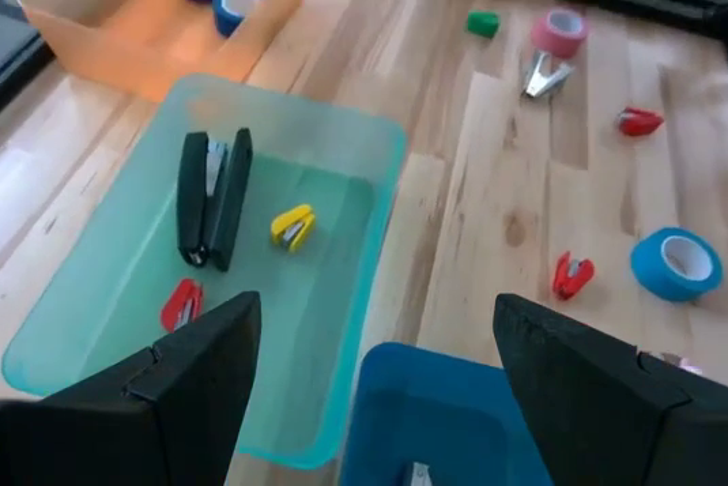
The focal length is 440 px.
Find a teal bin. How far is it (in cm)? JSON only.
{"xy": [327, 147], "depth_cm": 39.4}
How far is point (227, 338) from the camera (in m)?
0.082
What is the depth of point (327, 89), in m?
0.460
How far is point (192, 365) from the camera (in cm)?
6.9
